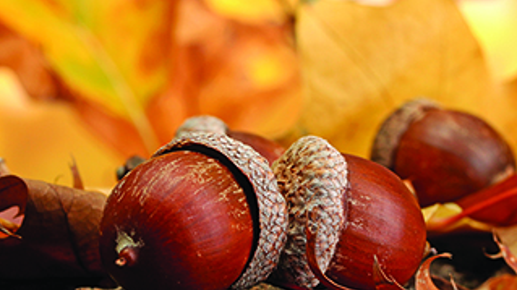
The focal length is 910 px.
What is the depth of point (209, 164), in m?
0.113
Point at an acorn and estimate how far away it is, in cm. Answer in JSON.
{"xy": [193, 222], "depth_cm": 10.8}
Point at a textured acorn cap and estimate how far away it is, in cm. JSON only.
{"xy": [260, 191], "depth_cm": 11.4}
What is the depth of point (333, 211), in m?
0.118
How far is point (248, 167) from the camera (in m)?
0.114
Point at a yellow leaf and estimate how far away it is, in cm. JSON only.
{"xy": [384, 63], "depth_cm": 17.3}
